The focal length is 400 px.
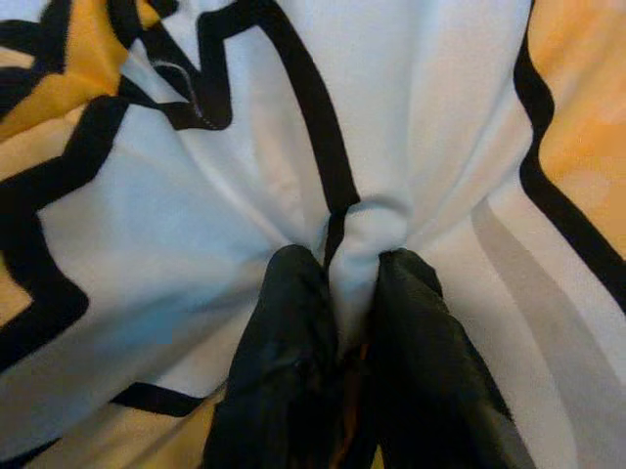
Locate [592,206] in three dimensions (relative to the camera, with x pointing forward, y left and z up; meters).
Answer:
(0.096, -0.067, 0.006)

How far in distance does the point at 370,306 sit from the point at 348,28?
0.05 m

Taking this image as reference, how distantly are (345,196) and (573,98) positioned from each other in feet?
0.20

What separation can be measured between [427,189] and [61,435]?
0.09m

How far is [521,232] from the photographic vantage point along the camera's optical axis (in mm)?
96

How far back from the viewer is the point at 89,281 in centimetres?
8.0

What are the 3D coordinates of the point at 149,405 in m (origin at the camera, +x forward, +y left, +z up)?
(0.086, 0.036, -0.038)

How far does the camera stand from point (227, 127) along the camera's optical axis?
85mm

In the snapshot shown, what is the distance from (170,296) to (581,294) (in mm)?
91

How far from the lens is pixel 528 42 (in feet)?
0.28

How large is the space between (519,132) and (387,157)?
0.03 metres

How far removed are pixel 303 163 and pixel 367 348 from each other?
40 millimetres

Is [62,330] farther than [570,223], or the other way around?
[570,223]

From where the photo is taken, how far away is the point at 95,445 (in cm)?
8.5

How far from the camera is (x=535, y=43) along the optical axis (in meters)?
0.09

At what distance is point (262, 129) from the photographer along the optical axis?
3.33 inches

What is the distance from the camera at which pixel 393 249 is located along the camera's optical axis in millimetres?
79

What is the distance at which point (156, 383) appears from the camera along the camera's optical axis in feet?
0.29

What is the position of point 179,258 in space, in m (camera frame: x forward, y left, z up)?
(0.087, 0.029, -0.006)
